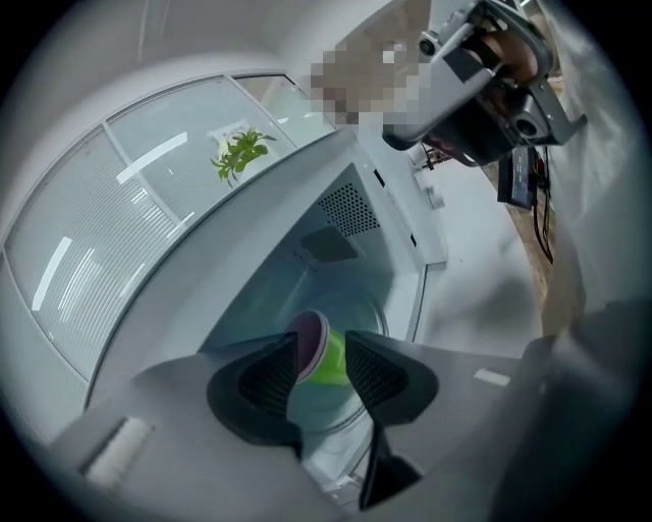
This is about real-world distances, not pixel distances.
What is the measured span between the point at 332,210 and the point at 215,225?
15.7cm

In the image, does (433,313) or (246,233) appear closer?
(246,233)

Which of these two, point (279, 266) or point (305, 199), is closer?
point (305, 199)

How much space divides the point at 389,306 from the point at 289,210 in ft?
0.630

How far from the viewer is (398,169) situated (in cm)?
15.3

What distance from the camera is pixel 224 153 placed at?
19.9 centimetres

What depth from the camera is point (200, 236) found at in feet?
0.175

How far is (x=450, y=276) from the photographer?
20.8 cm

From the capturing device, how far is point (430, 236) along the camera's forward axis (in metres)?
0.198

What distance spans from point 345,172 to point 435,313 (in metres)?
0.225

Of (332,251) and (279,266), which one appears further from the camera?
(279,266)

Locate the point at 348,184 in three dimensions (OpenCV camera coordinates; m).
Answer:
(0.026, -0.080, 0.154)

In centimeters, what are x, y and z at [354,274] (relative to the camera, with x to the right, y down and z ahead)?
(5.6, 2.9, 28.2)

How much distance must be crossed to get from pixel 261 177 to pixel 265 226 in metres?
0.027

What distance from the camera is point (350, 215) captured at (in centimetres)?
18.7

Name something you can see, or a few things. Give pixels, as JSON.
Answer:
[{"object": "glass turntable", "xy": [318, 401]}, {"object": "green cup", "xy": [332, 363]}]

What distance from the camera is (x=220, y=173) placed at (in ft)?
0.741

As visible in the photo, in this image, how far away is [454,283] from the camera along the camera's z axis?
196mm
